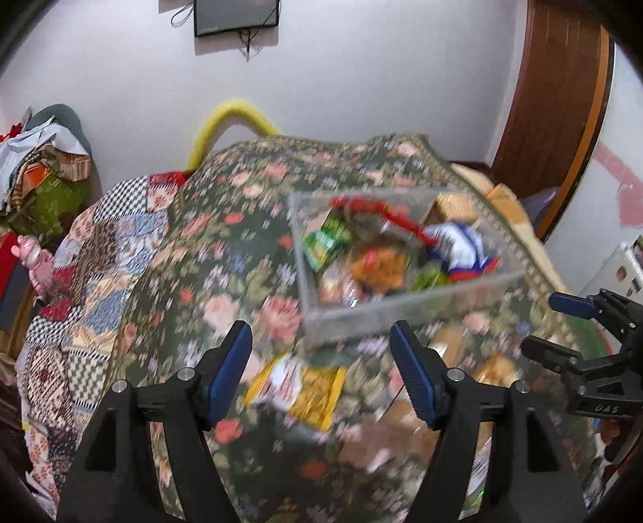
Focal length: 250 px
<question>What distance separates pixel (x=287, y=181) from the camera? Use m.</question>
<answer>0.396 metres</answer>
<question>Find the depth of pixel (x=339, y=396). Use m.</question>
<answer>0.207 metres</answer>
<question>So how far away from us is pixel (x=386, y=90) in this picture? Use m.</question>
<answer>1.205 metres</answer>
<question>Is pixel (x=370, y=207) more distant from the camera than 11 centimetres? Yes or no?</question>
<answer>yes</answer>
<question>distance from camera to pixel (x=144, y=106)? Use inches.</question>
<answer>33.3 inches</answer>
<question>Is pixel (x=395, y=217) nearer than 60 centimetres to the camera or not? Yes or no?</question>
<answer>yes</answer>
